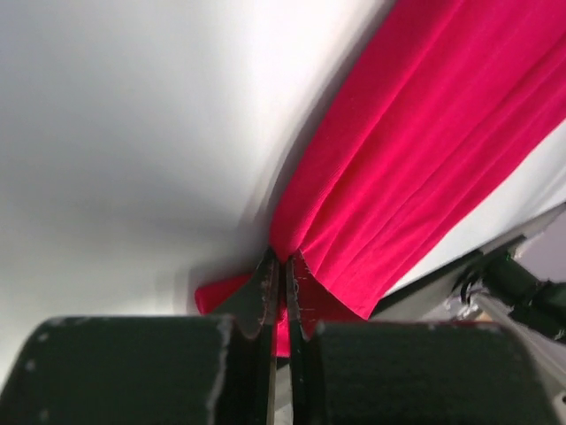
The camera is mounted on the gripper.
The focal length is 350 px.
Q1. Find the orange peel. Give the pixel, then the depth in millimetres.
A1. Not found

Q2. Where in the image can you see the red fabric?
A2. (x=424, y=150)

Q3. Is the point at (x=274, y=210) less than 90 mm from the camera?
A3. No

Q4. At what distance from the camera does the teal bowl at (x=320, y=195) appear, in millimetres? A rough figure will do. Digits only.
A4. No teal bowl visible

